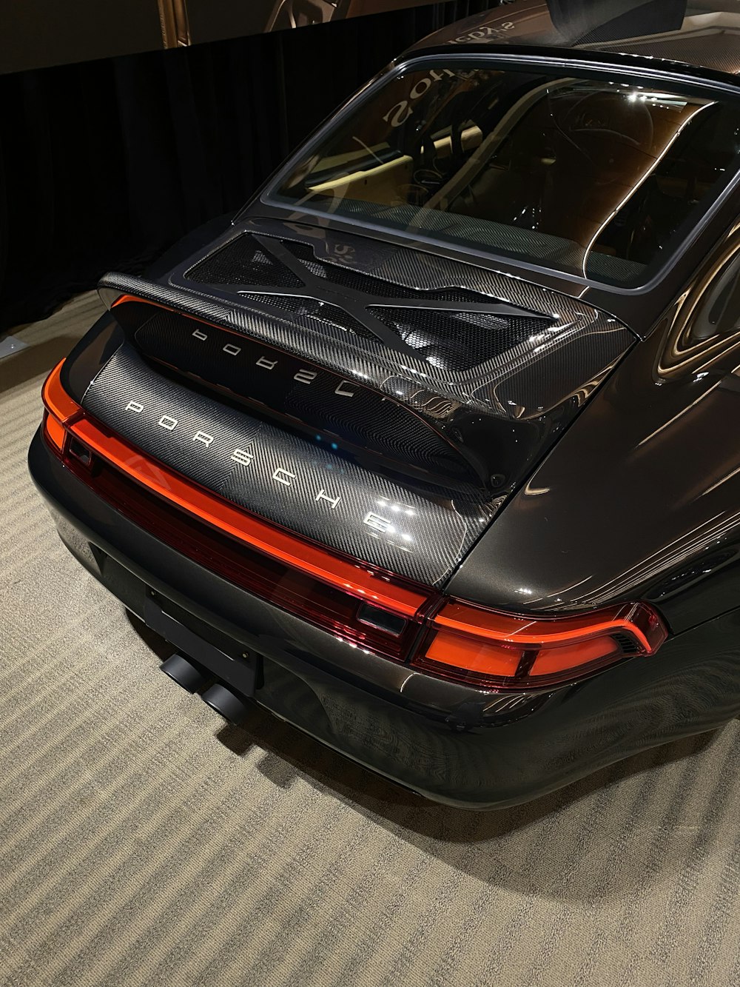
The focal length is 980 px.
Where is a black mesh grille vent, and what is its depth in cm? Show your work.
Location: (366, 302)
Opposite edges: (197, 263), (541, 332)
Size in the image = √((541 − 197)² + (332 − 263)²) = 351 px
True size ≈ 67.9 cm
Distance from the camera = focal length × true size / size in the image = 980 × 67.9 / 351 = 189.6 cm
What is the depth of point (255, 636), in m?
1.756
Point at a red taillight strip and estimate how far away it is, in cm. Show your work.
Location: (447, 628)
Opposite edges: (47, 440), (654, 652)
Size in the image = √((654 − 47)² + (652 − 440)²) = 643 px
True size ≈ 108.9 cm
Distance from the camera = focal length × true size / size in the image = 980 × 108.9 / 643 = 166.0 cm
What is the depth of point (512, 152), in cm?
233.6
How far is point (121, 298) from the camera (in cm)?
194.0
